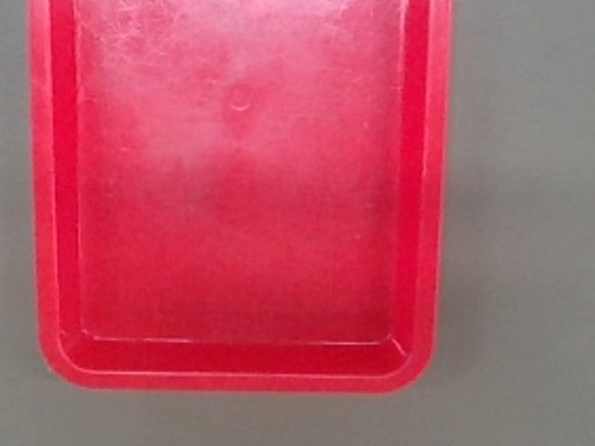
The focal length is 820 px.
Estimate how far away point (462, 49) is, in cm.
54.2
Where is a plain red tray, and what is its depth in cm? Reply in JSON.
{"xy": [240, 36], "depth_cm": 54.3}
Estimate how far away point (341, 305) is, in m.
0.572
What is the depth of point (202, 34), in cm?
54.4
